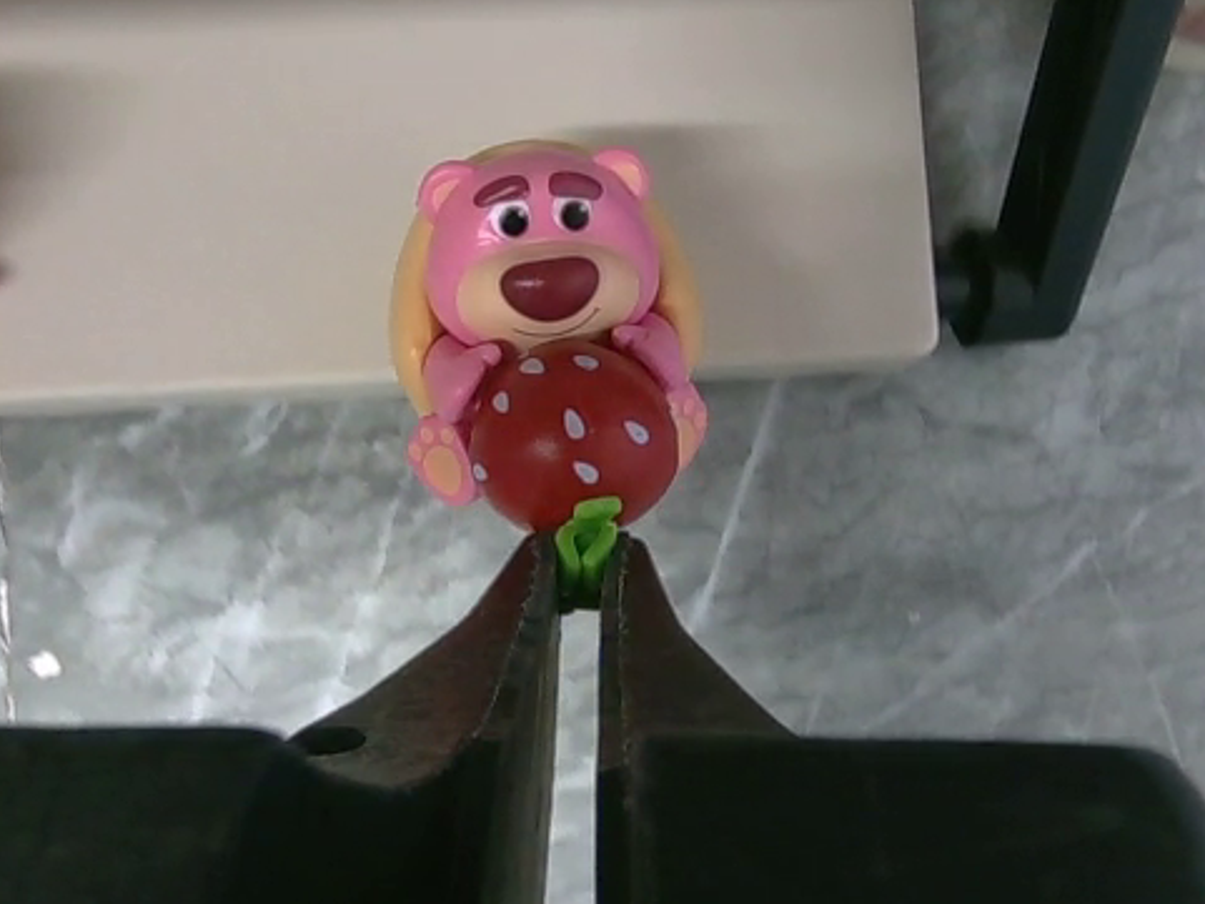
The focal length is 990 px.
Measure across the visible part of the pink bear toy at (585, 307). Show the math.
Physical size: about 5.0 cm
Endpoints: (392, 339), (694, 290)
Apparent size = sqrt((694 - 392)^2 + (339 - 290)^2) = 306 px
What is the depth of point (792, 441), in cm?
23.2
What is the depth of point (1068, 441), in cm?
23.4
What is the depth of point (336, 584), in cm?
22.7
